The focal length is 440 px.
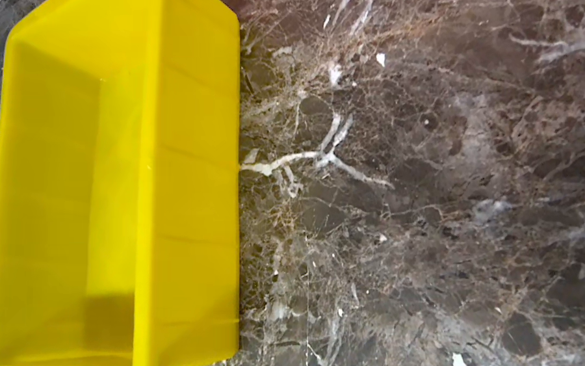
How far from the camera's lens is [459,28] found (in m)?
0.226

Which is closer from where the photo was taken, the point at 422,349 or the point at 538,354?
the point at 538,354

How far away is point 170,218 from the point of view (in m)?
0.233

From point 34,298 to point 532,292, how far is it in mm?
324

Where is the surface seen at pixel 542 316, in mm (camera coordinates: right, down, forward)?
(109, 55, 178)

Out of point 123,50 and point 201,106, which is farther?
point 123,50

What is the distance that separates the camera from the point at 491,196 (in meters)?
0.201

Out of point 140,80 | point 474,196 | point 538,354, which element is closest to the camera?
point 538,354

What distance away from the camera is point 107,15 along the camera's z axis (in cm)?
31.9

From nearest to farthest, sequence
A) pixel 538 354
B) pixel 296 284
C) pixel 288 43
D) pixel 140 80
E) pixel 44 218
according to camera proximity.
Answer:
pixel 538 354 < pixel 296 284 < pixel 288 43 < pixel 44 218 < pixel 140 80

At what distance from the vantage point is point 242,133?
303mm

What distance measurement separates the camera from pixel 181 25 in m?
0.264

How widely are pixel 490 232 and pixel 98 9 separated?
0.921 feet

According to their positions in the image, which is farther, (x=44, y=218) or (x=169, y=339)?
(x=44, y=218)

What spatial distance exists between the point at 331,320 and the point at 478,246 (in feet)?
0.289

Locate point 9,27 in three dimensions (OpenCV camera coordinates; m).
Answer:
(-0.336, -0.172, 0.570)

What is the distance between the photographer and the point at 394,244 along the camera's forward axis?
225 mm

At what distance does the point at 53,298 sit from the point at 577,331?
0.339 m

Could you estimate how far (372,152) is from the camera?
0.243 meters

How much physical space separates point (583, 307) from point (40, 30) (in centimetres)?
37.6

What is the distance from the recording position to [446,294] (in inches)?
8.06

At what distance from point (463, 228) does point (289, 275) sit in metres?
0.106

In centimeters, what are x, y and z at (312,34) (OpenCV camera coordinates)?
(1.5, -8.8, 28.4)
